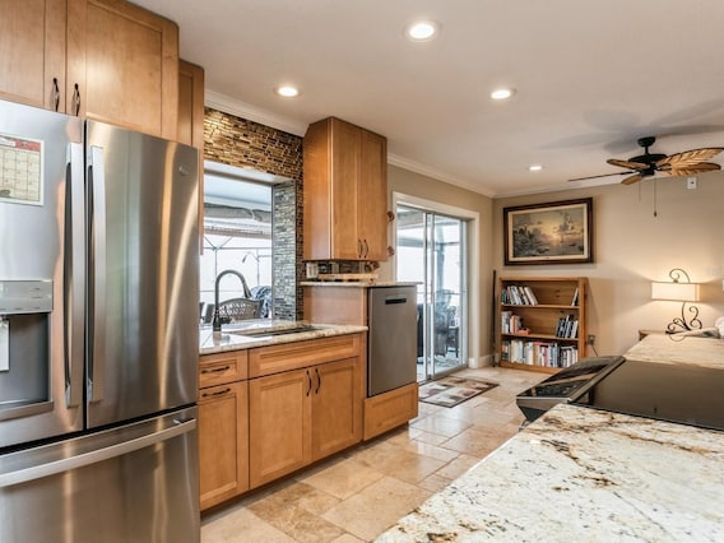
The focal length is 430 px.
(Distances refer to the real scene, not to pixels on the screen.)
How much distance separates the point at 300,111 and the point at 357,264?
1317 millimetres

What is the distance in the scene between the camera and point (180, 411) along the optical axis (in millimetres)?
1797

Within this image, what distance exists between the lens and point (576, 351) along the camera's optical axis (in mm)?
5549

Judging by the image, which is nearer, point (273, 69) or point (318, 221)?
point (273, 69)

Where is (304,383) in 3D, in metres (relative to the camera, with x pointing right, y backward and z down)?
(-0.37, -2.68, 0.70)

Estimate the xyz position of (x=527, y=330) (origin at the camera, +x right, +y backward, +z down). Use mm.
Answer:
(2248, -5980, 810)

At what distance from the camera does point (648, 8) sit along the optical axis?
2.01 meters

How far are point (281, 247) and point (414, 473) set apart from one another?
1925 millimetres

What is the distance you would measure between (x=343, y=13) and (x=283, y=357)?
185cm

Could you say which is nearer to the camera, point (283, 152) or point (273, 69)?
point (273, 69)

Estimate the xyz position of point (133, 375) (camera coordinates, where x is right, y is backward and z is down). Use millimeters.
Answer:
(-872, -1607, 395)

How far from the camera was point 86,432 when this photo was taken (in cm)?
149

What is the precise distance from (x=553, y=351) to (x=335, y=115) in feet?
13.9

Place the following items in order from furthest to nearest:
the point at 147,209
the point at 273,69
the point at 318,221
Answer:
the point at 318,221, the point at 273,69, the point at 147,209

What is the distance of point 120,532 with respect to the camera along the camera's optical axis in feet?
5.11

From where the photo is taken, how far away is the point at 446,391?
188 inches

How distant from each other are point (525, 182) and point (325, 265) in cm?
347

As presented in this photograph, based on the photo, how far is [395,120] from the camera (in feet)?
11.1

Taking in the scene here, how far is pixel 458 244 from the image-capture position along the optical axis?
234 inches

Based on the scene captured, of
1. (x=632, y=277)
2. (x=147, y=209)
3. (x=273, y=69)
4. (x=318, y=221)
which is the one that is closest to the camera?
(x=147, y=209)

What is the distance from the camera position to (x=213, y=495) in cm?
218

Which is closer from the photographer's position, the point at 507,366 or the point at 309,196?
the point at 309,196

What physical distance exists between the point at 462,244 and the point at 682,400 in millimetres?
4876
